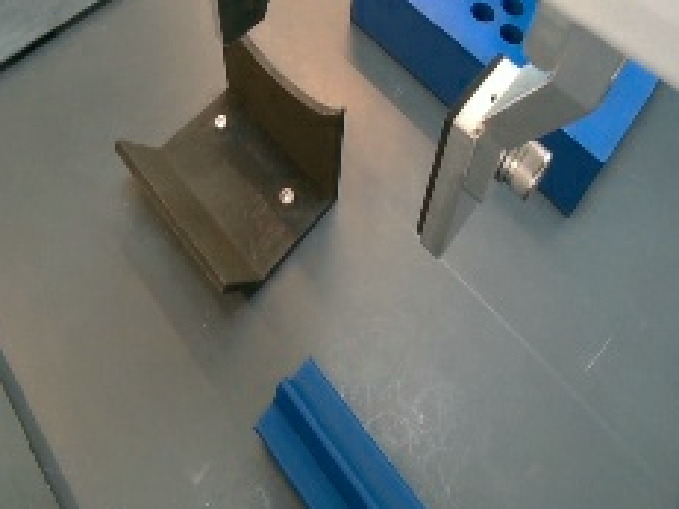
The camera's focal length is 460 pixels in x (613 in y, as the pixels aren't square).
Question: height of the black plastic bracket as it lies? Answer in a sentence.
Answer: The black plastic bracket rises 0.061 m from the table.

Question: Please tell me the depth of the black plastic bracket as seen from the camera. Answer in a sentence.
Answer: From the viewpoint of this photo, the black plastic bracket is 0.348 m away.

